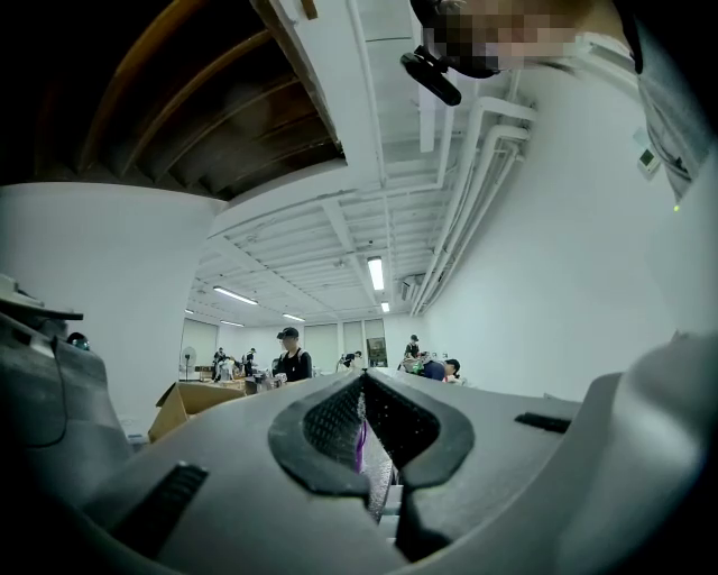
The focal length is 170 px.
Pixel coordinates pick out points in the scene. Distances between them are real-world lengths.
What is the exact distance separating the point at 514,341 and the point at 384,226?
79.87 inches

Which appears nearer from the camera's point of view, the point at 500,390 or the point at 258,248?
the point at 500,390

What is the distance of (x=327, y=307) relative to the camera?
477.8 centimetres

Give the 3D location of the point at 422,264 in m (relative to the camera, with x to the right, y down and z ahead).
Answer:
(1.217, -0.409, 3.219)

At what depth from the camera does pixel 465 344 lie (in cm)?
253.7

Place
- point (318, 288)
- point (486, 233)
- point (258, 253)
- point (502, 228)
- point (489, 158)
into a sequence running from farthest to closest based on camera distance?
point (318, 288) > point (258, 253) > point (486, 233) > point (502, 228) > point (489, 158)

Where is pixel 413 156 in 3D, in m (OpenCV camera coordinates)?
(0.414, -1.012, 1.113)

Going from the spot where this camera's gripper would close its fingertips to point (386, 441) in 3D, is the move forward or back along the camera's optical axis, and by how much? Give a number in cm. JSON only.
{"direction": "back", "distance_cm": 3.4}

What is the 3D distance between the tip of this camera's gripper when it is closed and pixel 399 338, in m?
4.67

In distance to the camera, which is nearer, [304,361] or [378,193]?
[378,193]

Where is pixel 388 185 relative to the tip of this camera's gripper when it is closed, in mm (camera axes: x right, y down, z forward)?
(229, -897, 1197)

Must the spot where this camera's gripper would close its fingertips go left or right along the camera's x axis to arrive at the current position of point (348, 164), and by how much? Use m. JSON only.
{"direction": "left", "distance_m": 0.101}

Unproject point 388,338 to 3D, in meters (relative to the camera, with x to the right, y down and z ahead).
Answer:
(0.761, 1.459, 4.457)

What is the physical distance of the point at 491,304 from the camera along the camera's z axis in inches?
68.54

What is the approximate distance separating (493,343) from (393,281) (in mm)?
2322

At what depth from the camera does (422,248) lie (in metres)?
2.71

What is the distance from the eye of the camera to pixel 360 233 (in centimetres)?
225.7

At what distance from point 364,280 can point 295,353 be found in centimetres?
187.6

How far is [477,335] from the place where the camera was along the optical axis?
211.9cm

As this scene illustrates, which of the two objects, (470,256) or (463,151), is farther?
(470,256)

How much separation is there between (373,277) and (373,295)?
47.20 inches

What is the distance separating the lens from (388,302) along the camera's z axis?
432.1 cm

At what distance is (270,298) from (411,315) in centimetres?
374.9

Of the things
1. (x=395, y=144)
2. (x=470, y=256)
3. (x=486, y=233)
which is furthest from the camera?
(x=470, y=256)

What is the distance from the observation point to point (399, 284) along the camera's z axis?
12.879 ft

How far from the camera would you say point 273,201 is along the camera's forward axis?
1340 mm

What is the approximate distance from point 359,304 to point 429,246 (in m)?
3.08
